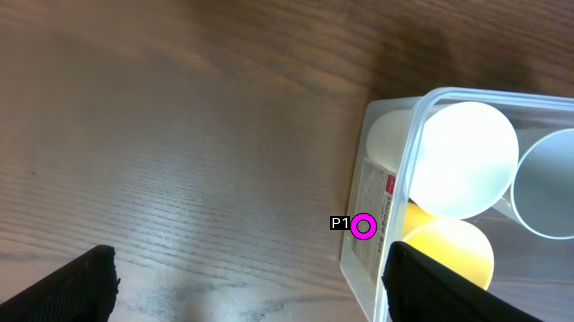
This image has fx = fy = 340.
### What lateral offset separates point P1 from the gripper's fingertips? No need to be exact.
9cm to the right to line up with point P1.

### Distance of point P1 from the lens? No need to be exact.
26cm from the camera.

